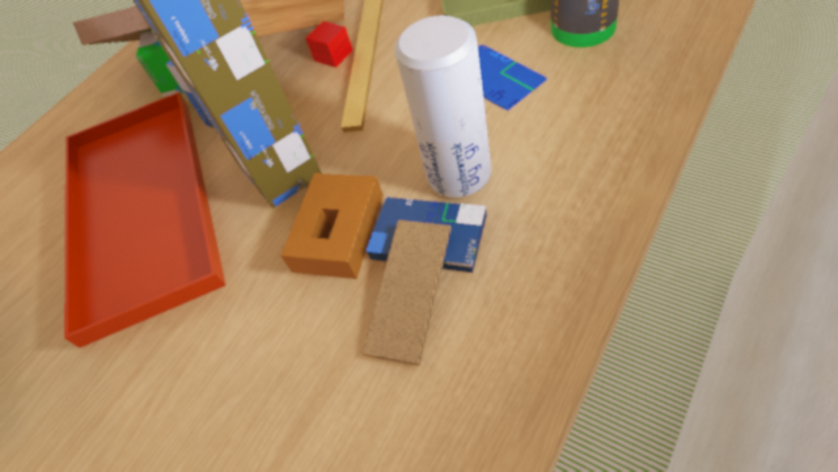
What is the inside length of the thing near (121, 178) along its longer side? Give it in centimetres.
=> approx. 24 cm
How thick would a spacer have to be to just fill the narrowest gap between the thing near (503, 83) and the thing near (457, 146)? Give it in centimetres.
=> approx. 6 cm
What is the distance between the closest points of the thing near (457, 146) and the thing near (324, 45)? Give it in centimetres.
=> approx. 18 cm
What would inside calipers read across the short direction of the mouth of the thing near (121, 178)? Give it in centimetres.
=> approx. 11 cm
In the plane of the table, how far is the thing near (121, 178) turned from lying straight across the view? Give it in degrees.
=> approx. 68 deg
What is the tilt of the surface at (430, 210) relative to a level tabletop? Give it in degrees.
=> approx. 0 deg
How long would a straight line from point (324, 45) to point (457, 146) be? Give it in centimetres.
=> approx. 23 cm
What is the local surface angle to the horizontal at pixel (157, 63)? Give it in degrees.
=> approx. 90 deg
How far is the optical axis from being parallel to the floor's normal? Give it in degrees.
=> approx. 37 deg
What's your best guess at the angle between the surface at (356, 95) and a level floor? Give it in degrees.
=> approx. 0 deg
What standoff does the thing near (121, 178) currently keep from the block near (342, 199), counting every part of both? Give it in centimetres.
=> approx. 5 cm
